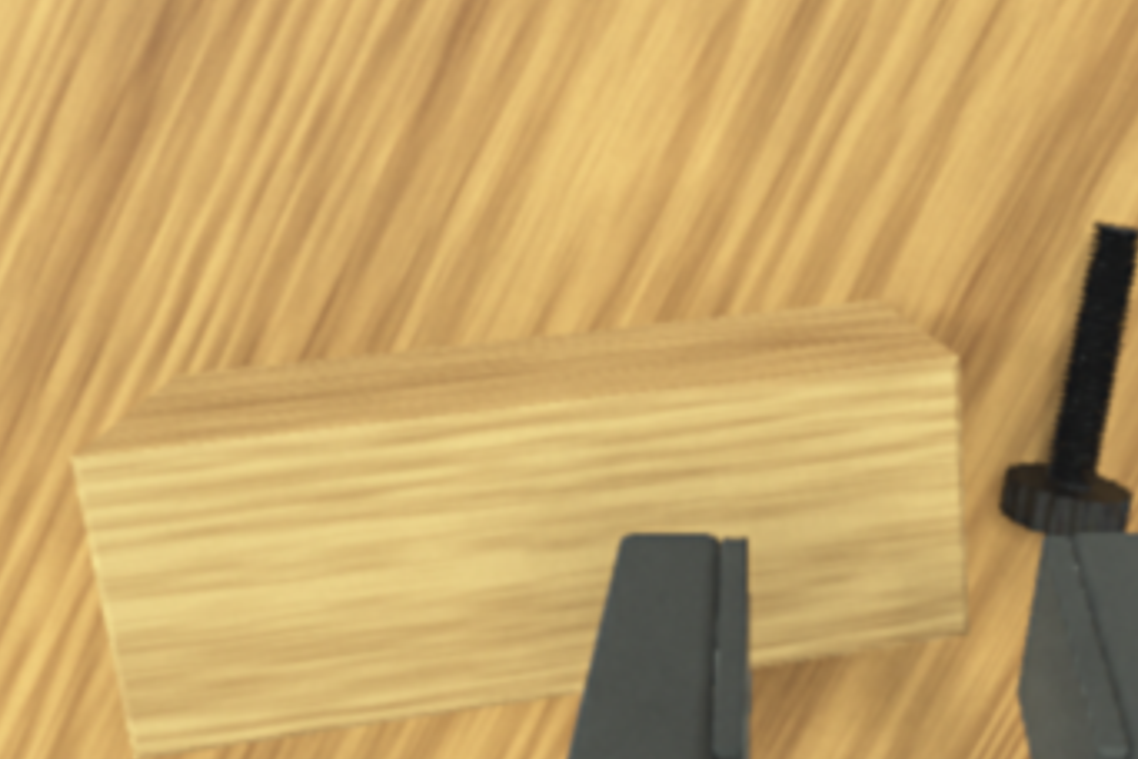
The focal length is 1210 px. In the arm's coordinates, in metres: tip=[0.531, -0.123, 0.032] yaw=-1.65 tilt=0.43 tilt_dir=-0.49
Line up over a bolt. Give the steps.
Bolt: at (1083, 407)
Going straight down, the gripper lands at: (753, 400)
Error right in the image ≈ 0.067 m
Error up in the image ≈ -0.015 m
Image right, in the arm's axes = (cos(yaw), sin(yaw)) = (cos(-1.65), sin(-1.65)) = (-0.079, -0.997)
Image up, in the arm's axes = (-sin(yaw), cos(yaw)) = (0.997, -0.079)
Move = error right · image right + error up · image up = 0.067 · (-0.079, -0.997) + (-0.015) · (0.997, -0.079) = (-0.020, -0.066) m
New position = tip + move = (0.531, -0.123) + (-0.020, -0.066) = (0.511, -0.189) m
Length of the move = √((-0.020)² + (-0.066)²) = 0.069 m
Lined up before the move (within 0.02 m)? 0.069 ≥ 0.02, so no
